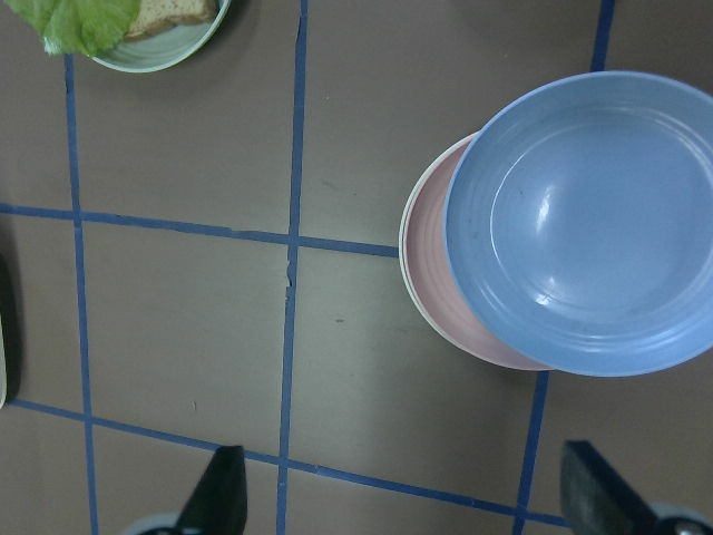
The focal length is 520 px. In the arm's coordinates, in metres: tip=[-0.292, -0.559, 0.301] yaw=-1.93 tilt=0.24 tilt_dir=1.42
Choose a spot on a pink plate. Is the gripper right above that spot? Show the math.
Pink plate: pixel (437, 298)
Going straight down, the gripper lands at: (458, 277)
Gap right in the picture ≈ -0.017 m
Gap up in the picture ≈ -0.016 m
Picture right, in the arm's axes = (cos(yaw), sin(yaw)) = (cos(-1.93), sin(-1.93)) = (-0.352, -0.936)
Picture up, in the arm's axes = (-sin(yaw), cos(yaw)) = (0.936, -0.352)
Move = gap right × picture right + gap up × picture up = -0.017 × (-0.352, -0.936) + (-0.016) × (0.936, -0.352) = (-0.009, 0.022) m
New position = tip + move = (-0.292, -0.559) + (-0.009, 0.022) = (-0.301, -0.537) m
Length of the move = √((-0.009)² + 0.022²) = 0.024 m
Lined up (within 0.02 m)? 0.024 ≥ 0.02, so no
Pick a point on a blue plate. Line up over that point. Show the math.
Blue plate: pixel (577, 225)
Going straight down, the gripper lands at: (458, 277)
Gap right in the picture ≈ 0.092 m
Gap up in the picture ≈ 0.048 m
Picture right, in the arm's axes = (cos(yaw), sin(yaw)) = (cos(-1.93), sin(-1.93)) = (-0.352, -0.936)
Picture up, in the arm's axes = (-sin(yaw), cos(yaw)) = (0.936, -0.352)
Move = gap right × picture right + gap up × picture up = 0.092 × (-0.352, -0.936) + 0.048 × (0.936, -0.352) = (0.013, -0.103) m
New position = tip + move = (-0.292, -0.559) + (0.013, -0.103) = (-0.279, -0.662) m
Length of the move = √(0.013² + (-0.103)²) = 0.104 m
Lined up before moving (within 0.02 m)? 0.104 ≥ 0.02, so no
